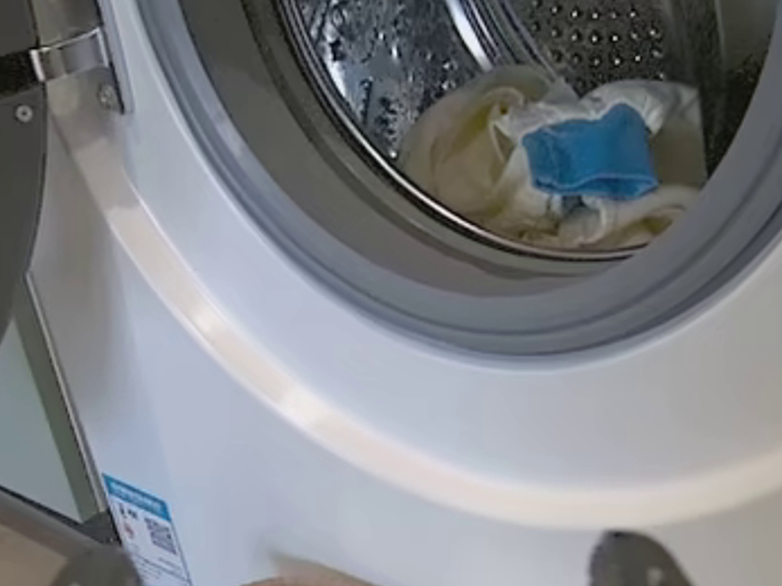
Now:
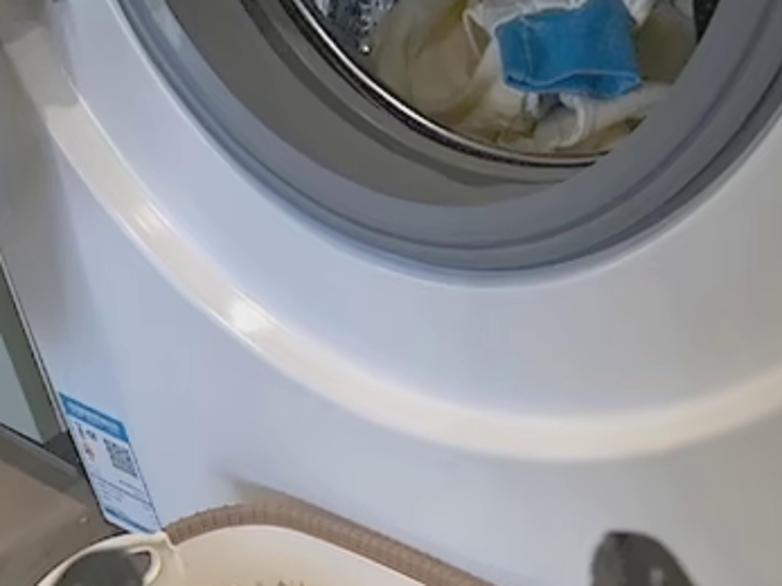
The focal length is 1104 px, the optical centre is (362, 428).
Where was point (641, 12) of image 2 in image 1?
[656, 122]
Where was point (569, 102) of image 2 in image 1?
[590, 203]
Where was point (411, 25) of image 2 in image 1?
[438, 133]
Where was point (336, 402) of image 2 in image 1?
[380, 478]
